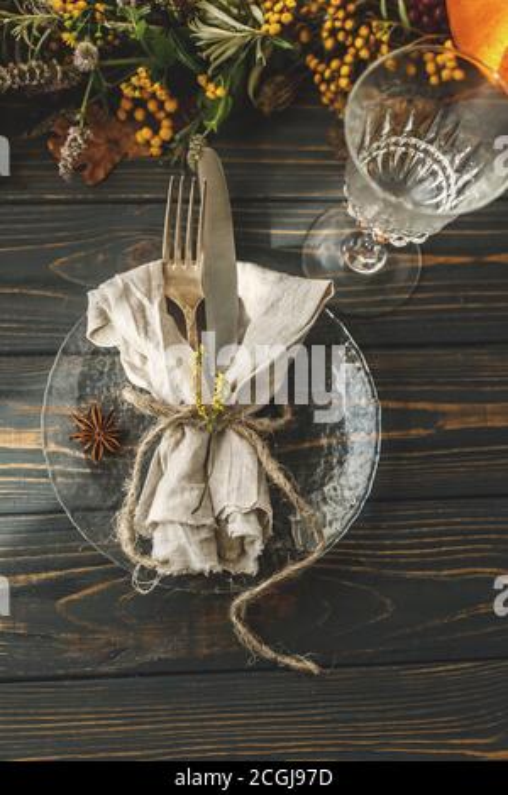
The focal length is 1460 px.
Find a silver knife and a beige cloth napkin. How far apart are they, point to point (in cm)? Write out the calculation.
Silver knife: pixel (219, 254), depth ≈ 90.0 cm
Beige cloth napkin: pixel (187, 447), depth ≈ 87.7 cm
Gap across the image ≈ 12.0 cm
Depth gap = 90.0 - 87.7 = 2.3 cm
Straight-line distance = √(gap across the image² + depth gap²) = √(12.0² + 2.3²) = 12.2 cm
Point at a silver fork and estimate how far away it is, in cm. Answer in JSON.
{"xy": [185, 251], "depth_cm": 90.5}
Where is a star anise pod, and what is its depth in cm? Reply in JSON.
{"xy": [97, 432], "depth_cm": 89.8}
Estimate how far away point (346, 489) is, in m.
0.912
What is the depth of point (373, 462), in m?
0.917
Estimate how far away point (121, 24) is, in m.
0.925
